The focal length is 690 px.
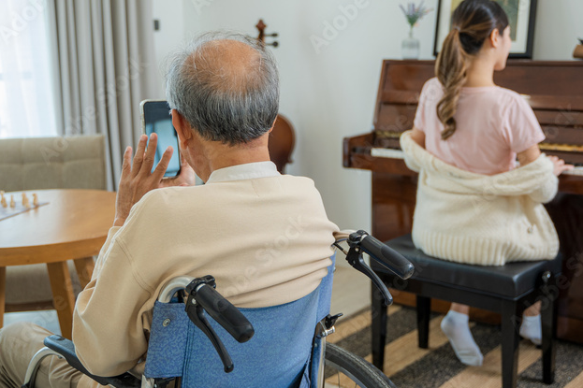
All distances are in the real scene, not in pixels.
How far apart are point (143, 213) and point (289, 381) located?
0.41 meters

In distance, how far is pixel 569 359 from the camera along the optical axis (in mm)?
2658

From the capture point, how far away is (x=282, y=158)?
3852mm

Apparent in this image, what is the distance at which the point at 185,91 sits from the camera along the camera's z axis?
1164mm

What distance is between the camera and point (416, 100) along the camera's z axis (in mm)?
2983

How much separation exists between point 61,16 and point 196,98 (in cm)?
277

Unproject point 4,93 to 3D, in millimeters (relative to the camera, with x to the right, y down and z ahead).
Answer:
(-1460, -510, 3512)

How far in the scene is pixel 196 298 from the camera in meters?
1.00

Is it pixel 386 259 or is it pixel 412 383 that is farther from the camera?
pixel 412 383

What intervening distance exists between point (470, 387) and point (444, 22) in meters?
1.69

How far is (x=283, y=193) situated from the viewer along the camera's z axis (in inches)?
46.1

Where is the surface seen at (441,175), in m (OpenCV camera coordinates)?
(0.51, -0.06, 2.34)

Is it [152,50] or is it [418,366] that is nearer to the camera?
[418,366]

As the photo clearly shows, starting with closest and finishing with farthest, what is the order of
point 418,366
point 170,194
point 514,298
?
point 170,194, point 514,298, point 418,366

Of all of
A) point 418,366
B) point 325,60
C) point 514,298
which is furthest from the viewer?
point 325,60

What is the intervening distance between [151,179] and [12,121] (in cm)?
258

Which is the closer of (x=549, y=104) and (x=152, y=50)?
(x=549, y=104)

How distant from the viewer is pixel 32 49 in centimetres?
358

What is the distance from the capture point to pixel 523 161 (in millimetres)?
2241

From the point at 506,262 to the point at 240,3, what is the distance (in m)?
2.59

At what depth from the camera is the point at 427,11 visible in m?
3.33

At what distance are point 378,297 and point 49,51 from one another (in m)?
2.25

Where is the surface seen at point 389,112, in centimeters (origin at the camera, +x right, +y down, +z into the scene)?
(44, -37, 309)
